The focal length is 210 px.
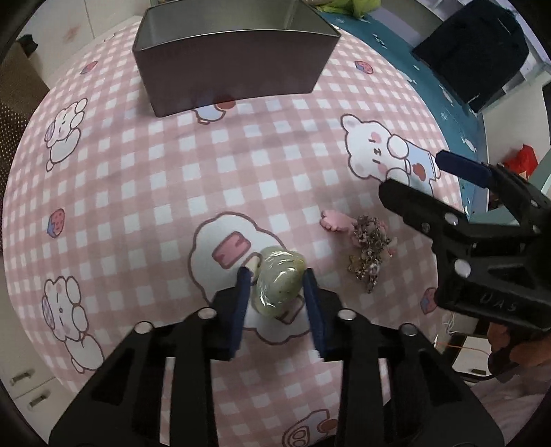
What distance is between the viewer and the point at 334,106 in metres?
0.170

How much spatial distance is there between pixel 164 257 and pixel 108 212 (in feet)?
0.180

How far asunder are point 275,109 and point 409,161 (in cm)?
13.9

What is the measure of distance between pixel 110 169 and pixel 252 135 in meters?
0.112

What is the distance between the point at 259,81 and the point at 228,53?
0.041 metres

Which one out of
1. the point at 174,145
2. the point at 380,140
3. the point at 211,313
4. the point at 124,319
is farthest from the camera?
the point at 380,140

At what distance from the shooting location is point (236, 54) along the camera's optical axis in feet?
0.340

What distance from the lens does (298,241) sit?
0.453 feet

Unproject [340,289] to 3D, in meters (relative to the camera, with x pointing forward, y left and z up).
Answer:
(0.138, -0.045, -0.046)

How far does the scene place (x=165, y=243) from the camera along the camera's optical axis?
12.0cm

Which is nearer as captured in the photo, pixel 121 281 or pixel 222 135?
pixel 121 281

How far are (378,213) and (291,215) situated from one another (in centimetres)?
7.3

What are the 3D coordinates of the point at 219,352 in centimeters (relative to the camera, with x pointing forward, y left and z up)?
(6.3, 2.0, -4.5)

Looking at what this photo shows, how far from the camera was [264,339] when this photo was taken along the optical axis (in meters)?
0.121

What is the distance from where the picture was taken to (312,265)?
0.137 m

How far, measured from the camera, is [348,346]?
0.201 feet

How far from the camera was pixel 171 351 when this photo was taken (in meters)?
0.063

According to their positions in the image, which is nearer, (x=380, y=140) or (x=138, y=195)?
(x=138, y=195)

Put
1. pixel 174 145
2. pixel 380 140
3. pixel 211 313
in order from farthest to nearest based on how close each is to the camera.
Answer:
pixel 380 140 > pixel 174 145 > pixel 211 313

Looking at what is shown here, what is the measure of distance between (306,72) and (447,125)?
1002 millimetres

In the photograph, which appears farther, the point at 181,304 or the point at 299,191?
the point at 299,191

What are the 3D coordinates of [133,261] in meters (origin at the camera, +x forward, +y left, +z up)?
(0.113, 0.091, -0.024)

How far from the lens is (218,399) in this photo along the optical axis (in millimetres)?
105
